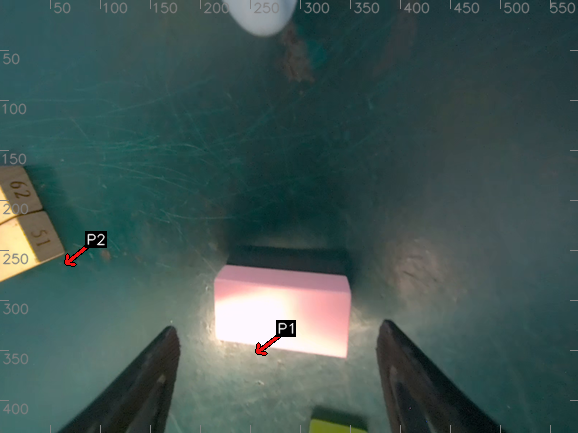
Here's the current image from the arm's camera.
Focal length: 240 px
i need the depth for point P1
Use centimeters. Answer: about 13.4 cm
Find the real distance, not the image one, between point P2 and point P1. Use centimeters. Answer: about 11.9 cm
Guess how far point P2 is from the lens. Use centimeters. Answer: about 13.3 cm
